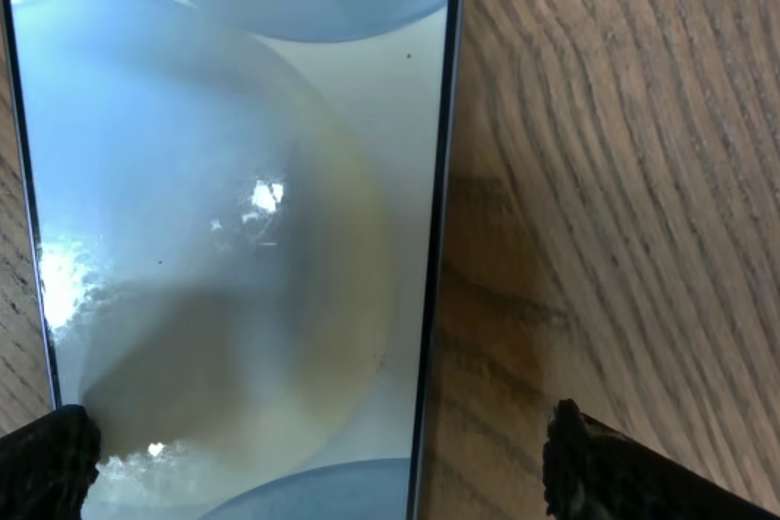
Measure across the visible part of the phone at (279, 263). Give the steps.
Real size ~ 8.2 cm
Endpoints: (35, 263), (436, 263)
Size in pixels = 436 - 35 = 401 px
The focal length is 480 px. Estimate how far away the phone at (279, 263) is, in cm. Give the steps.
Depth = focal length * real size / size in pixels = 480 * 8.2 / 401 = 9.8 cm
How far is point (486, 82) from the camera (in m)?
0.09
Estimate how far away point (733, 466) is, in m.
0.11
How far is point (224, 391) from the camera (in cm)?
10.4
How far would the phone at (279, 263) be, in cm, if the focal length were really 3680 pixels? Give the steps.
Depth = focal length * real size / size in pixels = 3680 * 8.2 / 401 = 75.3 cm
